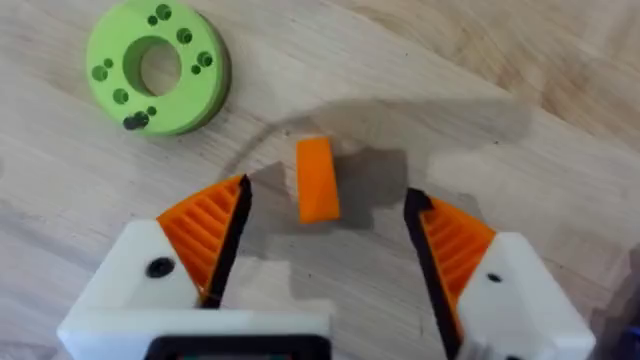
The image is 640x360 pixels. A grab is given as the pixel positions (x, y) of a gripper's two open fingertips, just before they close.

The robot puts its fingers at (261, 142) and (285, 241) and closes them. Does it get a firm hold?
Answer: No

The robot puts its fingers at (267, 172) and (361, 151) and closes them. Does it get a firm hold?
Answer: Yes

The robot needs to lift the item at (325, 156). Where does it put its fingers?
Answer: [[279, 179], [353, 168]]

